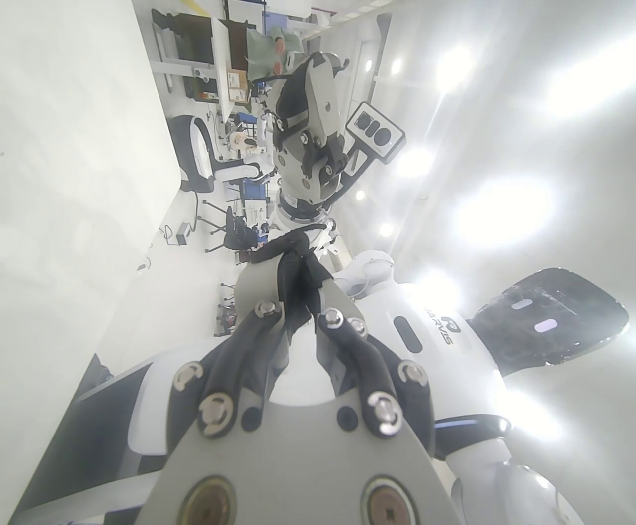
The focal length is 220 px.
- farther from camera: the point at x=142, y=104 or the point at x=362, y=211? Format: JSON
- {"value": "point at x=362, y=211"}
- What is the distance between the camera and the point at x=122, y=241 in metres? Round it. Format: JSON
- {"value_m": 0.4}
- The point at x=543, y=13 is how far from the camera in metres? Round it. Format: JSON
- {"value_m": 2.1}
- Which is farther from the spot the photo was taken from, the point at x=482, y=87 or the point at x=203, y=390? Format: JSON
- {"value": "point at x=482, y=87"}
- Need depth of the point at x=402, y=256 from the camera. (in metres) Round it. Format: JSON
- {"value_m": 4.4}
- How far are the point at x=203, y=390 and the point at x=142, y=104 from each other in metres? Round it. Format: JSON
- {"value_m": 0.6}
